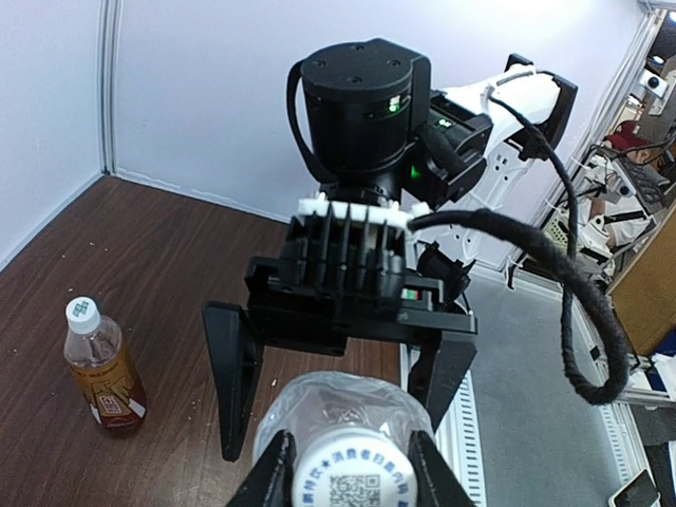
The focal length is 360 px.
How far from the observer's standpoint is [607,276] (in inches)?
103.86

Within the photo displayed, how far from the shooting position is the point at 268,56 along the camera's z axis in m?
0.569

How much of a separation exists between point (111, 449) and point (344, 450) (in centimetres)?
40.3

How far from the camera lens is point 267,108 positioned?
0.631 m

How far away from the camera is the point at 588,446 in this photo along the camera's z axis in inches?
19.25

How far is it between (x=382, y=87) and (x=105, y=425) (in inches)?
17.23

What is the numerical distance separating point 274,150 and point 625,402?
0.955 m

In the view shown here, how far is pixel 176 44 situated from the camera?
1.815ft

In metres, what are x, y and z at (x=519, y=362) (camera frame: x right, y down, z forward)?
(0.328, 0.188, 0.608)

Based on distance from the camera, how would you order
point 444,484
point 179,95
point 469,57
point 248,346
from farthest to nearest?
1. point 179,95
2. point 469,57
3. point 248,346
4. point 444,484

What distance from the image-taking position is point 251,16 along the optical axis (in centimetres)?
52.1

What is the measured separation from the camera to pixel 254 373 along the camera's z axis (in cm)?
19.2

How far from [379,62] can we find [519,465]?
554 millimetres

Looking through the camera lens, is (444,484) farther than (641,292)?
No

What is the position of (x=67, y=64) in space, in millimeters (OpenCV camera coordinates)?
(-531, -377, 455)

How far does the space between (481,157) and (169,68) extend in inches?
25.79

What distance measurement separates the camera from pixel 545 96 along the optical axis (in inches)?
12.21

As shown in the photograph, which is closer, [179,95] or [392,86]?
[392,86]

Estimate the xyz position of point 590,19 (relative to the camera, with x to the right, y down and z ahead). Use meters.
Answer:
(0.454, -0.456, 0.446)

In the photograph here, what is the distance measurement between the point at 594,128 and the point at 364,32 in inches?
19.22

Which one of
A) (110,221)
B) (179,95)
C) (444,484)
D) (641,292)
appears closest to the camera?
(444,484)

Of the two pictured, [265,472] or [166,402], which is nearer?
[265,472]

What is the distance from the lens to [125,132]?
2.208 feet
